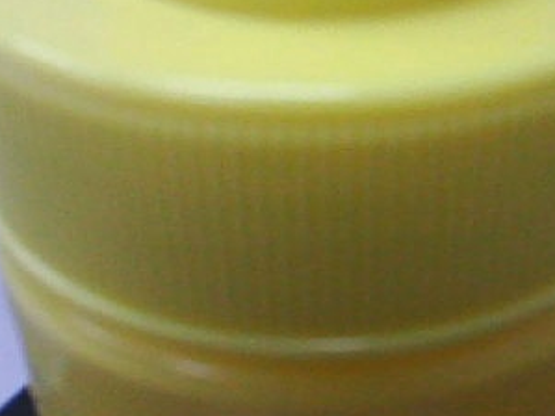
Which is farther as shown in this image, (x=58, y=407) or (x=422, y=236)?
(x=58, y=407)

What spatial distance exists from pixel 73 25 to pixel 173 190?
0.044ft

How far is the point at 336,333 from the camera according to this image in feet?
0.204

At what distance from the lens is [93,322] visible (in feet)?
0.225

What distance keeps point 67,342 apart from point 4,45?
0.023m

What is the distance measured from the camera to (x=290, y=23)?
0.060 metres

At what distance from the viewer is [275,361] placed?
0.064 meters

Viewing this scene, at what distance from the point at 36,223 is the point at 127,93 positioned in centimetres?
1.6

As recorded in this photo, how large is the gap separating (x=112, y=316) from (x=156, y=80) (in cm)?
2.0

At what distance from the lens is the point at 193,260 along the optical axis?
61mm

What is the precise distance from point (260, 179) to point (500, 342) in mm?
23

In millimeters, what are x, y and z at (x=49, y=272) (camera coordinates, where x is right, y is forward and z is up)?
(-17, 69, -5)

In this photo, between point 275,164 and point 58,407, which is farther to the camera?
point 58,407

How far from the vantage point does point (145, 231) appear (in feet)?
0.200

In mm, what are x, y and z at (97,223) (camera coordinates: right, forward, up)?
(-12, 63, -1)

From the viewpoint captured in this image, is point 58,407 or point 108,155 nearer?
point 108,155

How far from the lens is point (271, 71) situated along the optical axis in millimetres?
56

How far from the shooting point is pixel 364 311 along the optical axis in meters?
0.061

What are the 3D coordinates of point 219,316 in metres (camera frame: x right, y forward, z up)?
(-0.004, 0.063, -0.007)

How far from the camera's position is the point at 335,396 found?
0.064 meters
